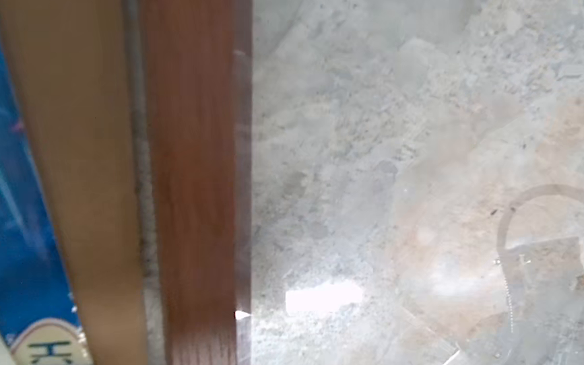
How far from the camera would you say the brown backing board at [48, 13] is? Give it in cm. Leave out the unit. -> 8.6
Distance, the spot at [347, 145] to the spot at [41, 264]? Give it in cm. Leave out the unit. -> 7.2
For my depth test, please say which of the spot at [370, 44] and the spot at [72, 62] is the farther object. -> spot at [370, 44]
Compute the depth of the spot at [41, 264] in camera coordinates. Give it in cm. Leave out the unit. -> 9.4
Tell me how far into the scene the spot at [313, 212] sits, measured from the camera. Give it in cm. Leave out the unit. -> 11.5
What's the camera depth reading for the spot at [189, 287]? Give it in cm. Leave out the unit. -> 9.8
